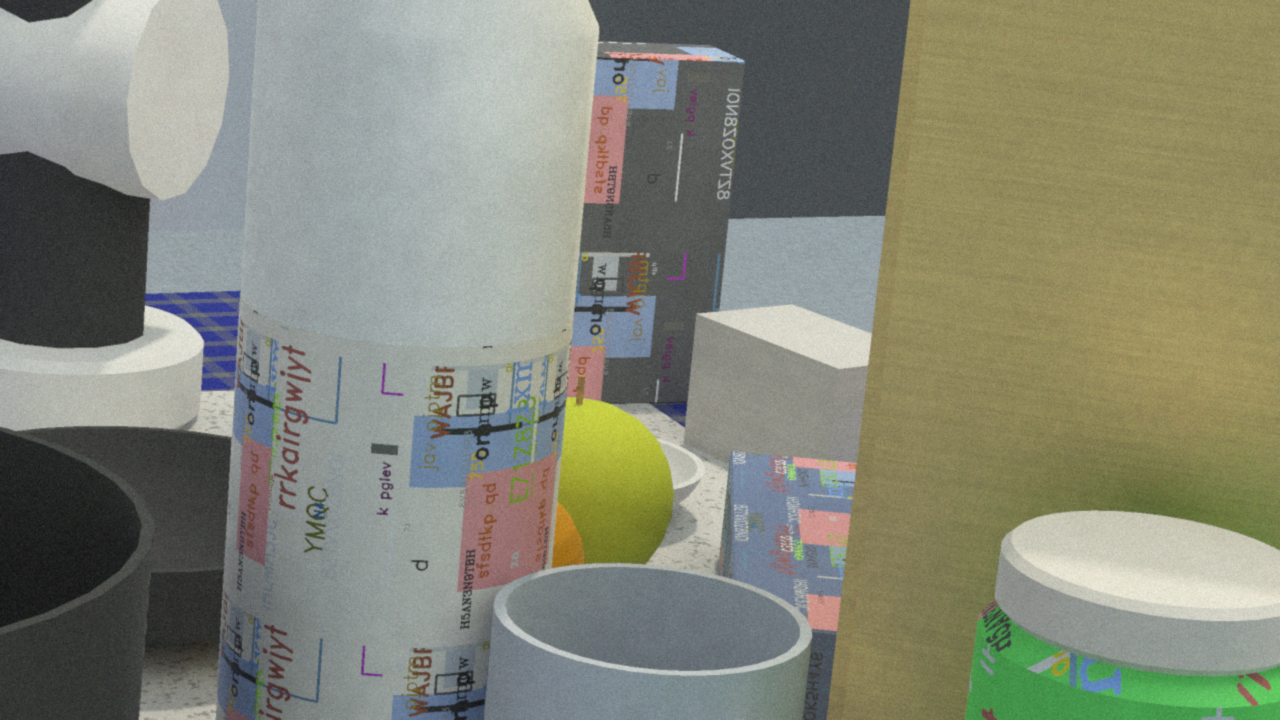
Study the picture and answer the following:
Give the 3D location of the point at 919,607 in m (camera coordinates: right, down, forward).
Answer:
(0.069, 0.061, 0.707)

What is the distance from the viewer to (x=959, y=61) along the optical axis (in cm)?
67.4

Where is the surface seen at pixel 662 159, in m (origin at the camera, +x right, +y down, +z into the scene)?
(0.010, -0.087, 1.232)

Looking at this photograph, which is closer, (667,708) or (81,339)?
(667,708)

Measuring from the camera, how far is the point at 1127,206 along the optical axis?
26.47 inches

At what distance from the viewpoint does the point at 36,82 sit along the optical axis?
109.2 cm

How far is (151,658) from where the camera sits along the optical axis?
91.2 centimetres

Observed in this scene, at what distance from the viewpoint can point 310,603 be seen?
0.733 meters

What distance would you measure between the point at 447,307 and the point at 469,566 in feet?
0.230

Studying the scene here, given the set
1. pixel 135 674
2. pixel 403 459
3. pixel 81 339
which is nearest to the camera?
pixel 135 674

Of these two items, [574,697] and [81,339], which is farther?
[81,339]

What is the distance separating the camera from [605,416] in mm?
995

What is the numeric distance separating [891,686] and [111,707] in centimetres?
19.4

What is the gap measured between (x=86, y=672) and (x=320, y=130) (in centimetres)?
15.1

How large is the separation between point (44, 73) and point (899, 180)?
1.646 feet

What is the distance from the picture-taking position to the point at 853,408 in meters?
1.136

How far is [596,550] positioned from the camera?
980 mm
